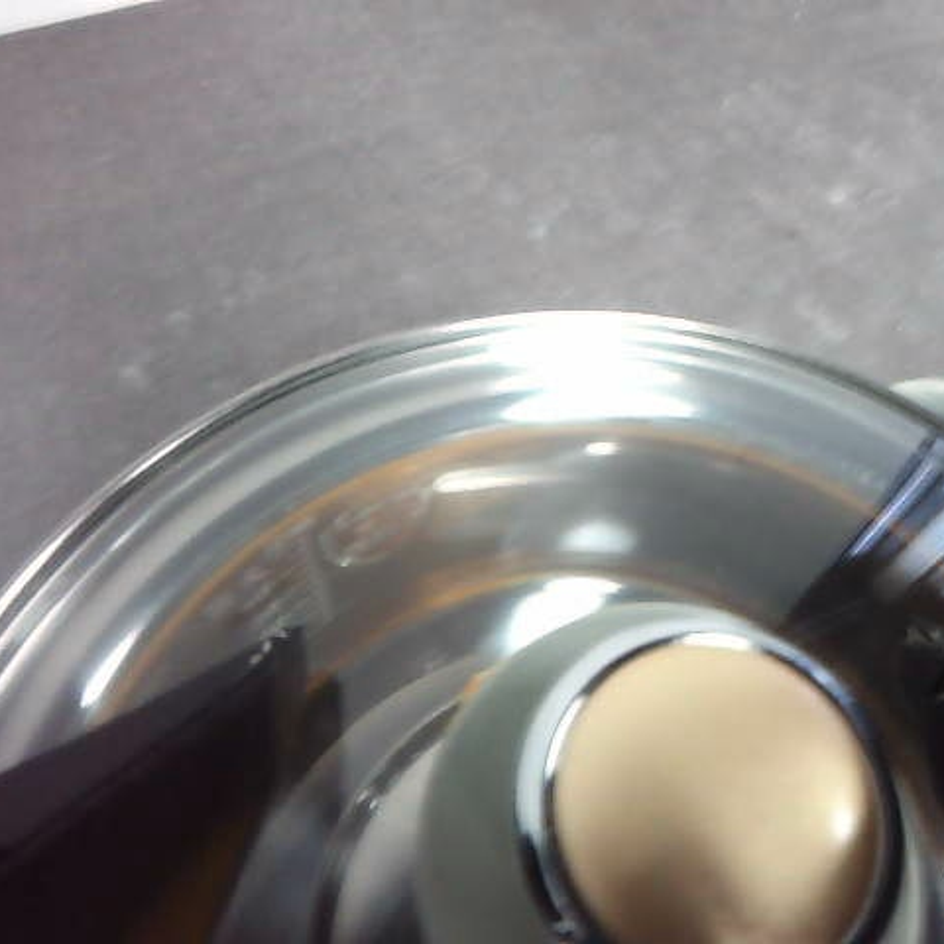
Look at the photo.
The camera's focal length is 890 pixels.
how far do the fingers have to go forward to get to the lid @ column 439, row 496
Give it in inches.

2.7 inches.

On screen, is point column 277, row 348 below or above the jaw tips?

Above.

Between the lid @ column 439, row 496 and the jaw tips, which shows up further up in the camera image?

The lid @ column 439, row 496.

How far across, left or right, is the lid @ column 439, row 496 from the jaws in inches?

1.4 inches to the left.

